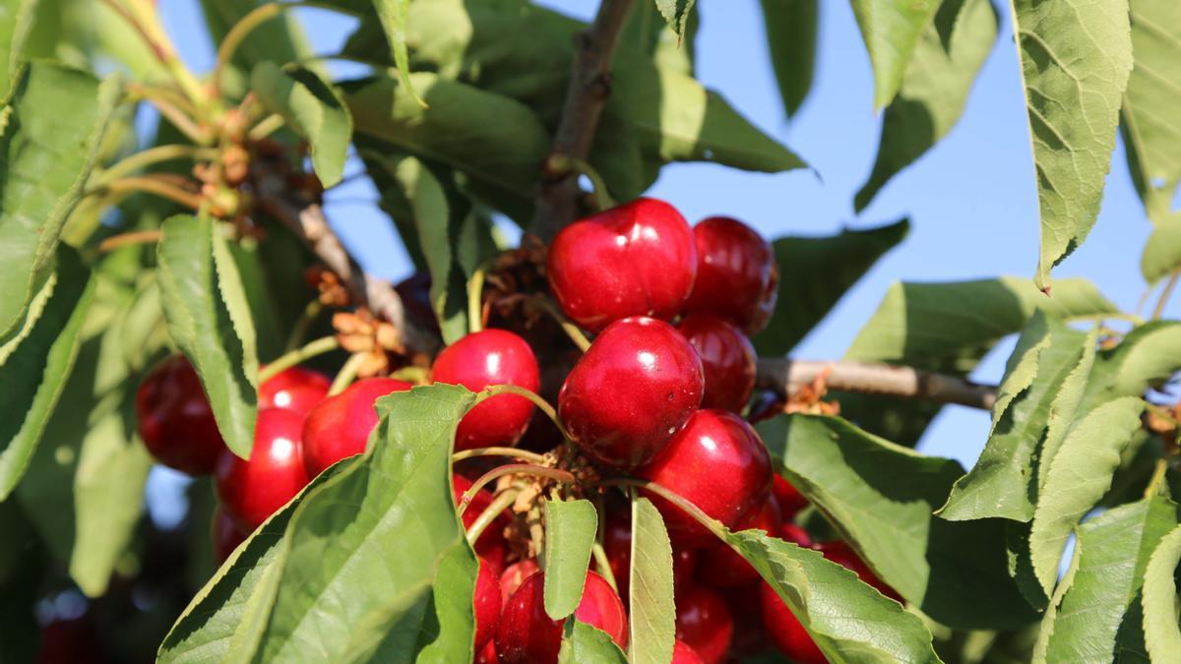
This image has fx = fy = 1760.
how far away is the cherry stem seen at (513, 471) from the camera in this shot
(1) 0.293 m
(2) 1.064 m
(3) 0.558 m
(1)
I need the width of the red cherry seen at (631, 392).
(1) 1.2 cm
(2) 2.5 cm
(2)
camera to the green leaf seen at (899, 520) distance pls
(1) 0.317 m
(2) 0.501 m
(1)
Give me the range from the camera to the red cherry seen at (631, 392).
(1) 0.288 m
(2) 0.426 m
(1)
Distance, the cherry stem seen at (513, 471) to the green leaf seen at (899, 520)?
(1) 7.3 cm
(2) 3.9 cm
(1)
